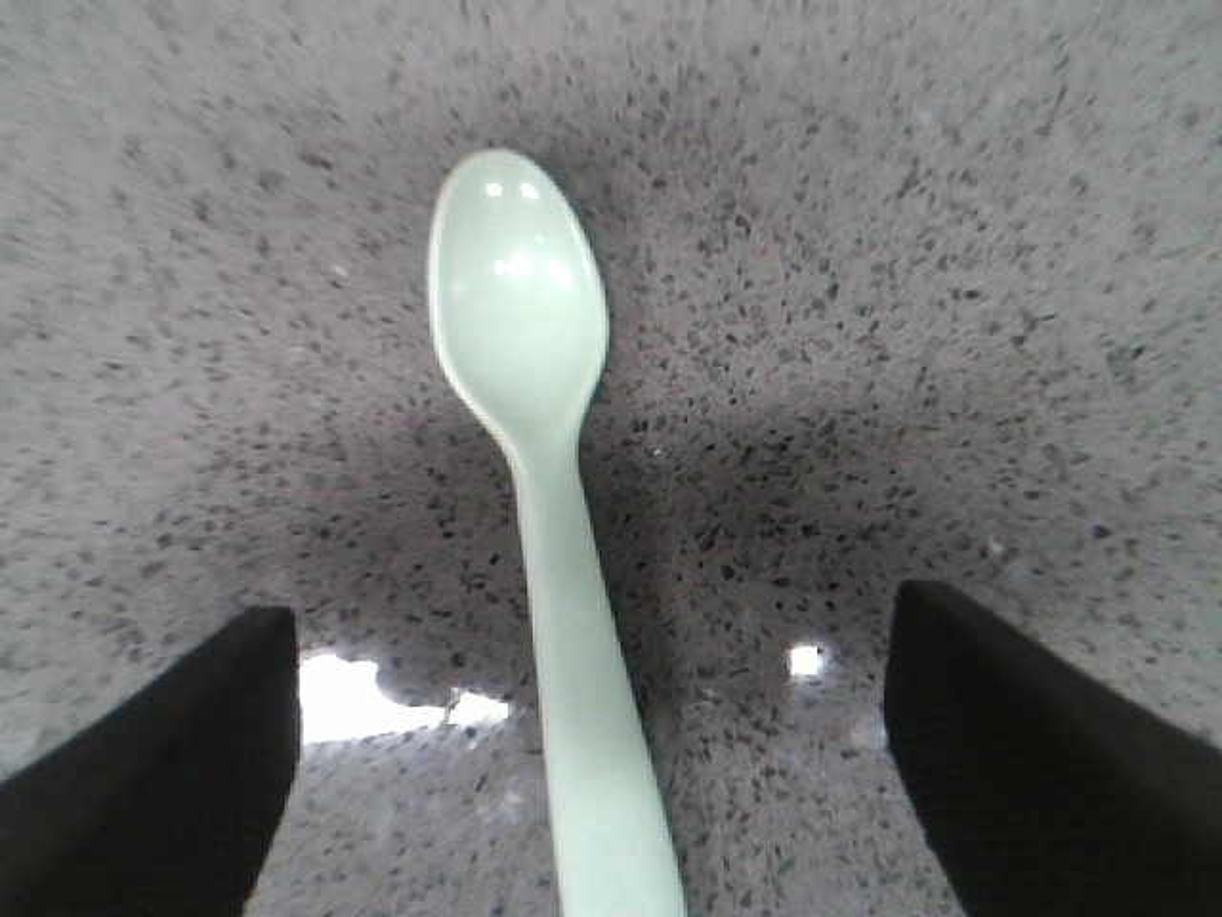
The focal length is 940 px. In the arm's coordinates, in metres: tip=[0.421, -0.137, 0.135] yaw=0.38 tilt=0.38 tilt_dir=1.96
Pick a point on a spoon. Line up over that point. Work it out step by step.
Spoon: at (516, 287)
Spot straight below the gripper: (586, 585)
Error right in the picture ~ -0.013 m
Error up in the picture ~ 0.054 m
Picture right, in the arm's axes = (cos(yaw), sin(yaw)) = (cos(0.38), sin(0.38)) = (0.929, 0.371)
Picture up, in the arm's axes = (-sin(yaw), cos(yaw)) = (-0.371, 0.929)
Move = error right * picture right + error up * picture up = -0.013 * (0.929, 0.371) + 0.054 * (-0.371, 0.929) = (-0.032, 0.045) m
Target = tip + move = (0.421, -0.137) + (-0.032, 0.045) = (0.389, -0.092) m
Distance to move = sqrt((-0.032)**2 + 0.045**2) = 0.055 m
Lined up before the move (within 0.02 m)? 0.055 >= 0.02, so no
